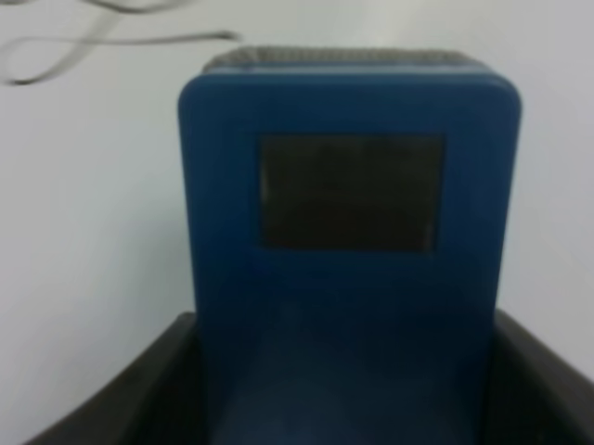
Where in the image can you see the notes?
[111, 42]

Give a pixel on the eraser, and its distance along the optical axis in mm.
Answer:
[347, 268], 97 mm

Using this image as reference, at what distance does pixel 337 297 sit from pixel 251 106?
1.41 inches

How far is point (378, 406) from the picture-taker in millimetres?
104

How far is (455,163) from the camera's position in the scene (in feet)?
0.296

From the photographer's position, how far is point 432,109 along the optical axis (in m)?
0.088

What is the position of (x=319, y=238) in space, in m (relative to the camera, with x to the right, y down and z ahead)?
(0.004, 0.003, 0.095)

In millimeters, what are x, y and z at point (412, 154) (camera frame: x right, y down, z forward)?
(19, -10, 90)

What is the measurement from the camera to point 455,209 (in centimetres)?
9.3

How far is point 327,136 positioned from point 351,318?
0.032m

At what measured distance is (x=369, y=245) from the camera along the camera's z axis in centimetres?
9.5

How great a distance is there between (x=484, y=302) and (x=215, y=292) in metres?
0.046

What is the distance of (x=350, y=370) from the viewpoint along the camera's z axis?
10.2cm

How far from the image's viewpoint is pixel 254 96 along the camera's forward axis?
0.089 metres

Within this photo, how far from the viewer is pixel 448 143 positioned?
89 mm
